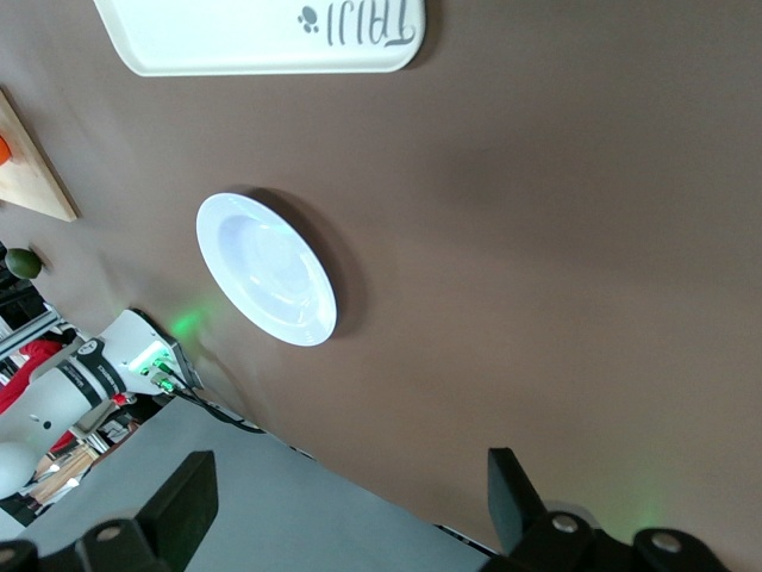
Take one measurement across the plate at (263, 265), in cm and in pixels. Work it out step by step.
True size ≈ 21.5 cm
Edge pixels: (202, 205), (330, 333)
Size in pixels = √((330 - 202)² + (333 - 205)²) = 181 px
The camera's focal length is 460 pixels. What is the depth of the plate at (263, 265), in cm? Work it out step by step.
Depth = focal length × true size / size in pixels = 460 × 21.5 / 181 = 54.6 cm
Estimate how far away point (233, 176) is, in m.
0.542
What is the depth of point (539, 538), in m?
0.100
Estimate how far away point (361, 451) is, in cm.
79.1
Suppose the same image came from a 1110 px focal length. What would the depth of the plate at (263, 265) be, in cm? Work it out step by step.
Depth = focal length × true size / size in pixels = 1110 × 21.5 / 181 = 131.9 cm
